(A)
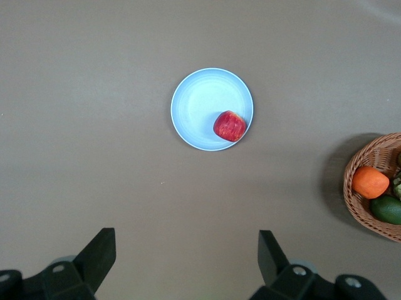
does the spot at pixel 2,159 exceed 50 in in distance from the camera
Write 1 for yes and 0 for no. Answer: 0
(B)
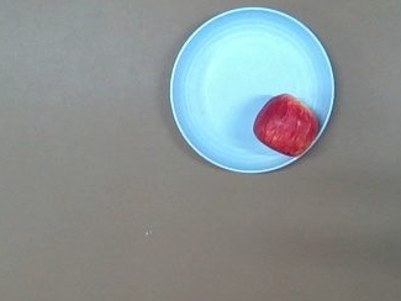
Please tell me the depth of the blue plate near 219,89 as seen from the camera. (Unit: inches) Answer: 23.8
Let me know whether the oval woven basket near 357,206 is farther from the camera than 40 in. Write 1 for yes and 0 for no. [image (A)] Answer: 0
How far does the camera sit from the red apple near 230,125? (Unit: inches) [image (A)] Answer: 22.2
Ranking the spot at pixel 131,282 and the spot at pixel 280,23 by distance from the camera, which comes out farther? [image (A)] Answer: spot at pixel 131,282
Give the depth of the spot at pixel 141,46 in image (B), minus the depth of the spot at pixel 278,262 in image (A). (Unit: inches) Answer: 19.6
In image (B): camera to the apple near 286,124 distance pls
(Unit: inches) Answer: 22.0
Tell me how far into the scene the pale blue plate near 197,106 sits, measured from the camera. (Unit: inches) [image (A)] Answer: 23.8
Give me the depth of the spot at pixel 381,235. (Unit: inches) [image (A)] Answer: 25.3
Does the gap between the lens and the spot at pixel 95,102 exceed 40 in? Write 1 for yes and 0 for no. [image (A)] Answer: 0
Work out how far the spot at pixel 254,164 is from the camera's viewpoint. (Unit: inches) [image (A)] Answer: 24.7
